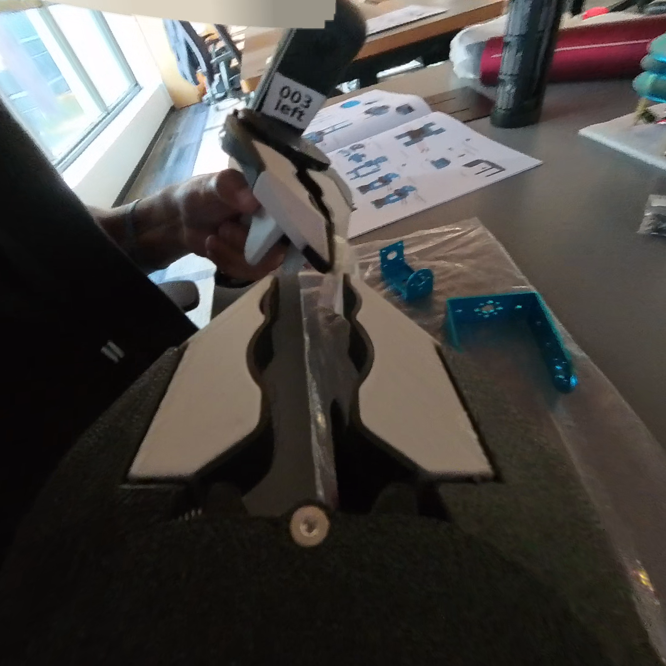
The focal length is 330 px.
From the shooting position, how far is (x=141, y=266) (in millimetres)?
317

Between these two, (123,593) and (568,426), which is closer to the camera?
(123,593)

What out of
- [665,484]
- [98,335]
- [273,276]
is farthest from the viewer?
[98,335]

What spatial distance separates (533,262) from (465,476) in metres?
0.26

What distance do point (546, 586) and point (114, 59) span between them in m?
4.97

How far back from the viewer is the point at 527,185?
13.32 inches

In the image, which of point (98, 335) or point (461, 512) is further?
point (98, 335)

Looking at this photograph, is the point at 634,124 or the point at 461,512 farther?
the point at 634,124

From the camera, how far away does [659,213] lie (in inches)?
10.83

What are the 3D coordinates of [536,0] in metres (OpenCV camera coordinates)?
(0.203, -0.336, 0.328)

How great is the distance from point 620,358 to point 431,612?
229mm

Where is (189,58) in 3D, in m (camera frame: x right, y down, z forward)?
(-1.398, -2.670, 2.983)

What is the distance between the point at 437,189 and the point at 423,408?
1.139 feet

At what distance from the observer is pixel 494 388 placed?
3.31 inches

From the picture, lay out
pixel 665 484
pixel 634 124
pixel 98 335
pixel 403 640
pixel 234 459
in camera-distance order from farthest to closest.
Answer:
pixel 634 124, pixel 98 335, pixel 665 484, pixel 234 459, pixel 403 640

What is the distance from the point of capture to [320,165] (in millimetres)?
229

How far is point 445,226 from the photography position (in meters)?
0.32

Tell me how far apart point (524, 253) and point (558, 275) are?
3.3cm

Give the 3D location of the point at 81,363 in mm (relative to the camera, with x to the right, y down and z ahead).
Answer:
(-157, 18, 200)

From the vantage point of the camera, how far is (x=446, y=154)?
15.98 inches

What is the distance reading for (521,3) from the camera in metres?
0.34

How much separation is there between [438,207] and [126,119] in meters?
3.74

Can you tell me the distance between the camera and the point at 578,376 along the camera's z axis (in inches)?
8.23
